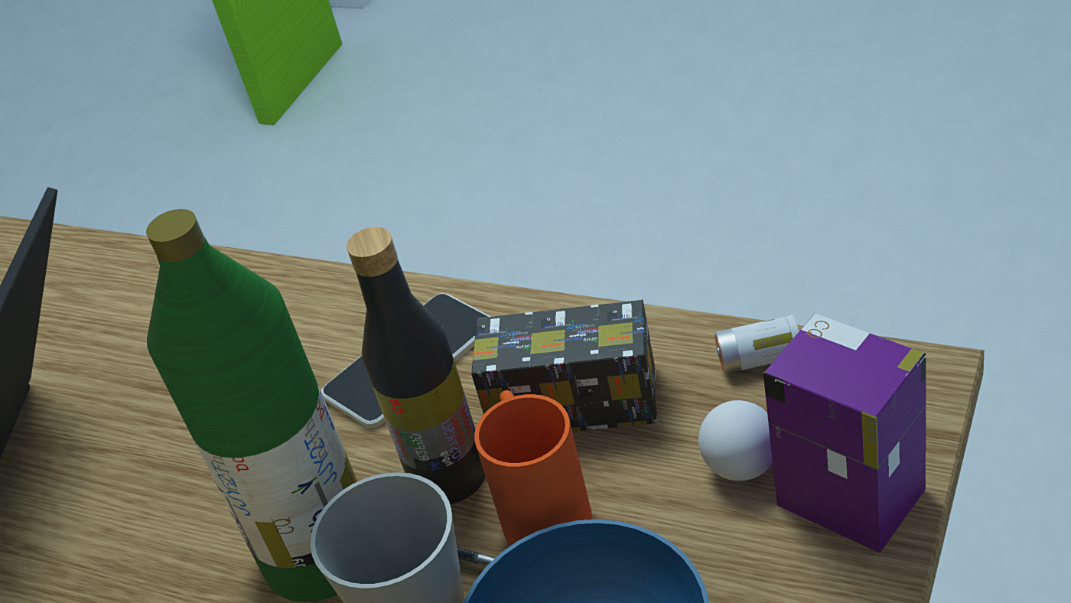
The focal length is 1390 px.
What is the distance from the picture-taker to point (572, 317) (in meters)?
1.049

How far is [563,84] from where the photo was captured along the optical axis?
8.819ft

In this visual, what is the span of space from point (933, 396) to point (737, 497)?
168 millimetres

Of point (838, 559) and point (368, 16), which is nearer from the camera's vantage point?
point (838, 559)

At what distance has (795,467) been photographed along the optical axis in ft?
3.056

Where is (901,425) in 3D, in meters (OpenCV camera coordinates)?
(0.232, 0.078, 0.882)

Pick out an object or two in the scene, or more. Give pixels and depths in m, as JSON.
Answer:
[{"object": "box", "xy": [571, 362], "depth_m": 1.014}, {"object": "battery", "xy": [754, 343], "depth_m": 1.057}]

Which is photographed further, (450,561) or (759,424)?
(759,424)

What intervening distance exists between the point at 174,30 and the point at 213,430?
96.57 inches

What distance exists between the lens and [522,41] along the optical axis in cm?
283.3

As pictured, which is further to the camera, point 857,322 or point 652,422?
point 857,322

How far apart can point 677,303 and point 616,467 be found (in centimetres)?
116.0

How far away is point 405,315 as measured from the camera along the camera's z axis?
36.58 inches

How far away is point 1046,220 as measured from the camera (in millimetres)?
2158

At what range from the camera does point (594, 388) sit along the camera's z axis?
3.380 ft

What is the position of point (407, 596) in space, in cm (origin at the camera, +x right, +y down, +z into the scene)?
(-7.9, 18.2, 86.2)

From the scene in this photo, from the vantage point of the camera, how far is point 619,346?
3.336 feet

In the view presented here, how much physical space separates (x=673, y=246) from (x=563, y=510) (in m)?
1.354
